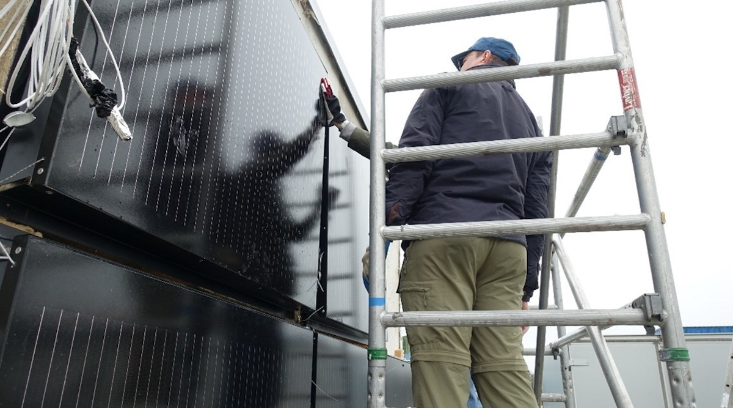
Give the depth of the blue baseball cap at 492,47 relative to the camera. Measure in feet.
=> Roughly 7.6 ft
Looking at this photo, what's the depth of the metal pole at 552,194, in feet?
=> Roughly 7.9 ft
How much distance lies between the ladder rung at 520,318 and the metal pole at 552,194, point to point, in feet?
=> Roughly 2.8 ft
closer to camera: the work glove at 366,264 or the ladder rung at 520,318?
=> The ladder rung
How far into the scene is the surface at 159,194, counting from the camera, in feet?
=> Roughly 5.5 ft
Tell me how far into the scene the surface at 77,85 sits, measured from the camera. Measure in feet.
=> Roughly 4.8 ft
